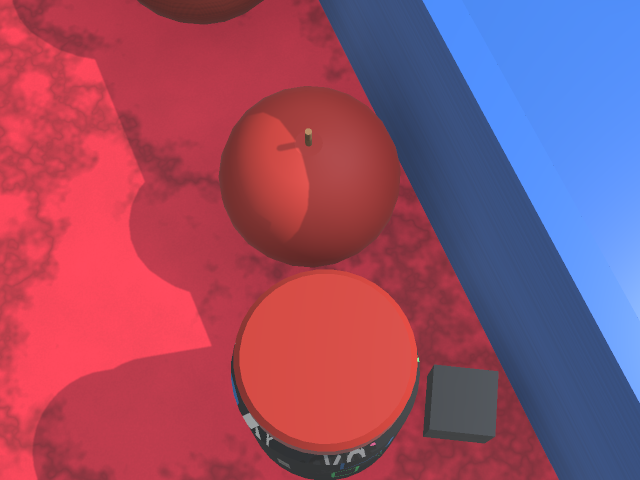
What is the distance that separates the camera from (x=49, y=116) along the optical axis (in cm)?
41.9

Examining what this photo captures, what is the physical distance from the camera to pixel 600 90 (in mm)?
419

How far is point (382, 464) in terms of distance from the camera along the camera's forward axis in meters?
0.372

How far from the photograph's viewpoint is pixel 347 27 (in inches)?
15.95

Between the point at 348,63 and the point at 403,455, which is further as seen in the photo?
the point at 348,63

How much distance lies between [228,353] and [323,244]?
0.068 metres

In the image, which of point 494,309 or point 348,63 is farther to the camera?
point 348,63

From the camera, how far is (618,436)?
286mm

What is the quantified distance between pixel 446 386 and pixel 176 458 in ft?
0.359

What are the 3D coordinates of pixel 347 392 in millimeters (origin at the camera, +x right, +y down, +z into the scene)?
(8, 46, 285)

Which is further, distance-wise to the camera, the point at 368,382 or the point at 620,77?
the point at 620,77

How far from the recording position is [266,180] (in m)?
0.344

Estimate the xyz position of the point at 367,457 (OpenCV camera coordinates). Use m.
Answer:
(0.015, 0.070, 0.307)

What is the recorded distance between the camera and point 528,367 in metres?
0.348

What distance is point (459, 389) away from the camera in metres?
0.356

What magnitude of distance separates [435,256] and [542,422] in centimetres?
8.1

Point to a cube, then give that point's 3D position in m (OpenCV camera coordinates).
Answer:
[461, 404], at (0.053, 0.061, 0.355)

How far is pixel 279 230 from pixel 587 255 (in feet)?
0.391
